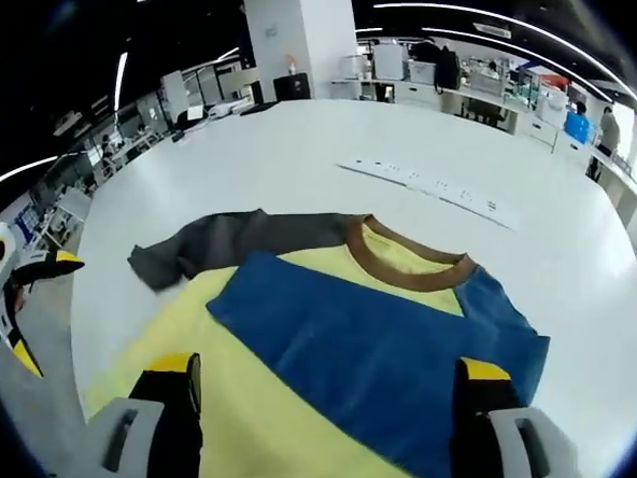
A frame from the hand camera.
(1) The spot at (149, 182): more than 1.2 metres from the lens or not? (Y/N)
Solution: N
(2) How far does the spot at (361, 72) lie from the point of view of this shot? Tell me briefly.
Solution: Looks like 1.905 metres.
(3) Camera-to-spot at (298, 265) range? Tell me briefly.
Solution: Somewhere near 0.226 metres.
